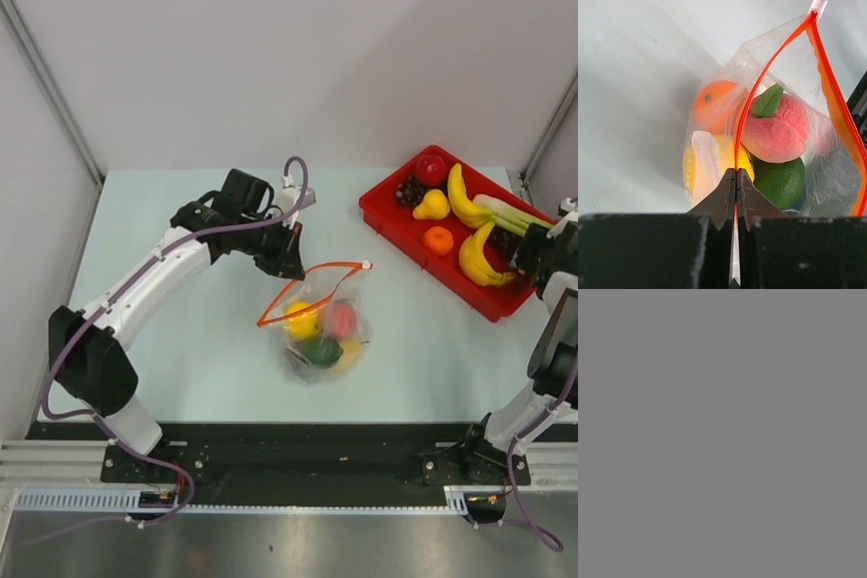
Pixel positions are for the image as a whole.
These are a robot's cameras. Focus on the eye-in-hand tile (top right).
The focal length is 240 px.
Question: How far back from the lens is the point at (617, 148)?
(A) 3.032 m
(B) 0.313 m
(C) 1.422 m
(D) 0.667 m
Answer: B

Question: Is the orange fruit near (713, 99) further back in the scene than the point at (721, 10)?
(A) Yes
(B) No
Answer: B

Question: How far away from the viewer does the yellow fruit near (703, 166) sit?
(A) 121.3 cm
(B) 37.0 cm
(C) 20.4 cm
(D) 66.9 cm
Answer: C

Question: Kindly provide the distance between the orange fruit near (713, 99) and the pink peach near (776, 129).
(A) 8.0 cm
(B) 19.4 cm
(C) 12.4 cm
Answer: A

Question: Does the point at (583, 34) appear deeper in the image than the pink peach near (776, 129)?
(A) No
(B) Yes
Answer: B

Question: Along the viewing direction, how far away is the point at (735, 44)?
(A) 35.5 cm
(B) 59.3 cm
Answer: A

